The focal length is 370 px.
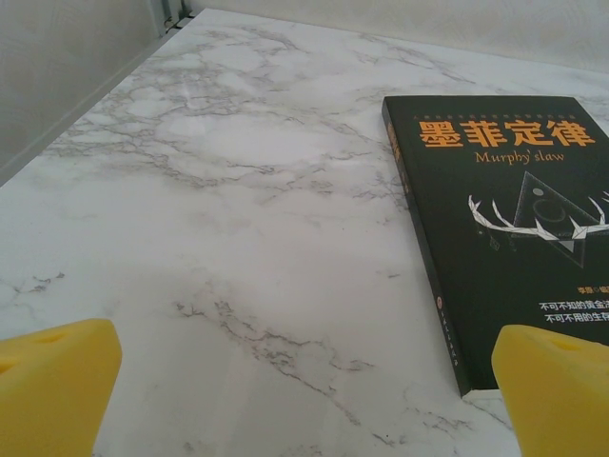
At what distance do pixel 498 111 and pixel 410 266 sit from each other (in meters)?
0.148

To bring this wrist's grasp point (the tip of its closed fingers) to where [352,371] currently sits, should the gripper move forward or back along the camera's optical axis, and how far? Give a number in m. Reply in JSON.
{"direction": "forward", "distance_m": 0.069}

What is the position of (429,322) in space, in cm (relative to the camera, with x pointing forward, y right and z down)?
(18.0, 6.2, 4.6)

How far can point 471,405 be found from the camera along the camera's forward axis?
157mm

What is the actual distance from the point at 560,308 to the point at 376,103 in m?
0.196

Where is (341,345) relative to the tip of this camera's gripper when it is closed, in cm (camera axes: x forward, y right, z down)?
(7.7, 1.7, 2.5)

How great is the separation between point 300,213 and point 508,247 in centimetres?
11.4

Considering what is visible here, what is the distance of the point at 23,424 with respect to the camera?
6.5cm

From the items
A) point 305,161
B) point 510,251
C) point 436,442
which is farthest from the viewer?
point 305,161

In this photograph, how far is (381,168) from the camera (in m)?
0.248

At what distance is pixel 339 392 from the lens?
15.8cm

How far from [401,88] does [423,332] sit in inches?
8.52

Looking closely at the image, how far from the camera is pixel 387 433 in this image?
14.9 centimetres

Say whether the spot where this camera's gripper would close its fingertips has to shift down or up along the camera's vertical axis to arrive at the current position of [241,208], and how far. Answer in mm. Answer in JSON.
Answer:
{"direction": "up", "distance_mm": 42}

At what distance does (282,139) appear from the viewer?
0.864 feet

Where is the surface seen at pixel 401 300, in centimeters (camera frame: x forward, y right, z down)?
(18.7, 5.0, 3.7)

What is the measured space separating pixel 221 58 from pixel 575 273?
0.312 metres

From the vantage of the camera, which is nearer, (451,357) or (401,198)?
(451,357)

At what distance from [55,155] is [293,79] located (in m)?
0.189

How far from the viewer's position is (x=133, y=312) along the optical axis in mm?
178

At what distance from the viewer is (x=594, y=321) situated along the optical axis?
6.48 inches

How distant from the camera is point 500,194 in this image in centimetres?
21.4

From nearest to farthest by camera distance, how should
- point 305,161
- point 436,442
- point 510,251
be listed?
point 436,442 → point 510,251 → point 305,161

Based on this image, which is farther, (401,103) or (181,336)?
(401,103)

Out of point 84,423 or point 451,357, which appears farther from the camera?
point 451,357

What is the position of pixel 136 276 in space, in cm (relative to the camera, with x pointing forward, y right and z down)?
(19.1, -8.6, 2.5)

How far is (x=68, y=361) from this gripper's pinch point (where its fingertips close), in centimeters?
5.3
